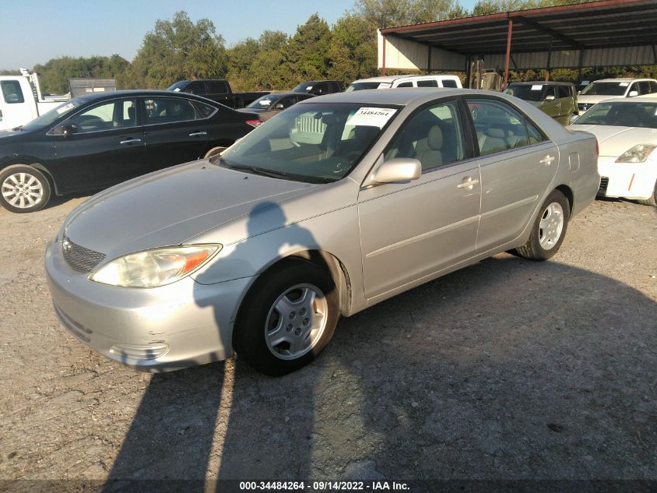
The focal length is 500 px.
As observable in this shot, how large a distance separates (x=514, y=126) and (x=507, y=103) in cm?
22

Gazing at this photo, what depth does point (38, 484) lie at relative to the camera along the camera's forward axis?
2.19 m

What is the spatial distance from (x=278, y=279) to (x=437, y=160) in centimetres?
157

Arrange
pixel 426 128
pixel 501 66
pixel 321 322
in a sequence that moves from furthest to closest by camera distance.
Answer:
1. pixel 501 66
2. pixel 426 128
3. pixel 321 322

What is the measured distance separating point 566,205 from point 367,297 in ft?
8.47

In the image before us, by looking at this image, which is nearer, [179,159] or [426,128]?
[426,128]

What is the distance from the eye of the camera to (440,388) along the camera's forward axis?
2.81 m

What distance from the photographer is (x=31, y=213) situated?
703 cm

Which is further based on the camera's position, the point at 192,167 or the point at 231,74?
the point at 231,74

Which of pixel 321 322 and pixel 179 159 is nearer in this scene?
pixel 321 322

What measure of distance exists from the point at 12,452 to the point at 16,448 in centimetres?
3

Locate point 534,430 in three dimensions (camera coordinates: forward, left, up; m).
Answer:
(2.46, -1.01, -0.90)

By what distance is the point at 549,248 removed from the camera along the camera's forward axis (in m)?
4.70

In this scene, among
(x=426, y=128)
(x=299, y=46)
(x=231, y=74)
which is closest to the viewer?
(x=426, y=128)

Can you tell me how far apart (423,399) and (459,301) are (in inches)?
54.7

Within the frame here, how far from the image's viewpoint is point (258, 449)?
2.38 meters

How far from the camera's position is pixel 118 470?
89.6 inches

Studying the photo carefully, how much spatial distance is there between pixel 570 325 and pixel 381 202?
1633 millimetres

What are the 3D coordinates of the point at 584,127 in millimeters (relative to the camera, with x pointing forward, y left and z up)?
(7609, -3884, 1809)

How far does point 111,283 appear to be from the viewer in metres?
2.56

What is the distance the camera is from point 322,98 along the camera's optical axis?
13.8 feet

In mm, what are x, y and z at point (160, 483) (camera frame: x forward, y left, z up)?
(2189, 734, -1035)

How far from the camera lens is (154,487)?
216 centimetres
